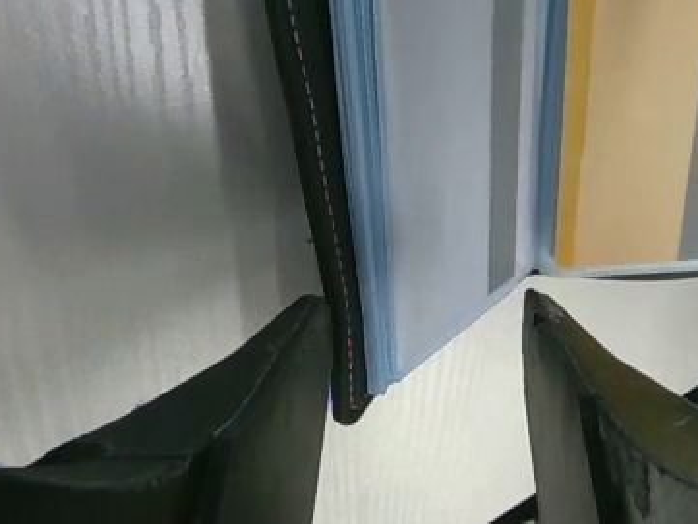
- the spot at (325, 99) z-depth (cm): 13.8
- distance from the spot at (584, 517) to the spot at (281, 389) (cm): 4.1
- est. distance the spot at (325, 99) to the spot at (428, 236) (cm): 3.9
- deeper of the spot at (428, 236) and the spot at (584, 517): spot at (428, 236)
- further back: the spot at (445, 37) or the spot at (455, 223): spot at (455, 223)
